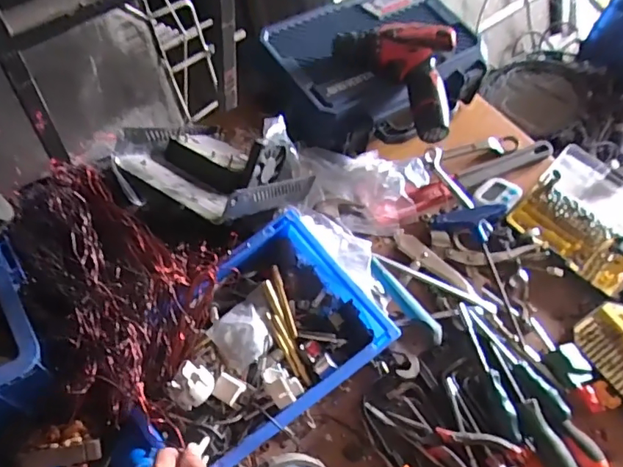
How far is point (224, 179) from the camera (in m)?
0.655
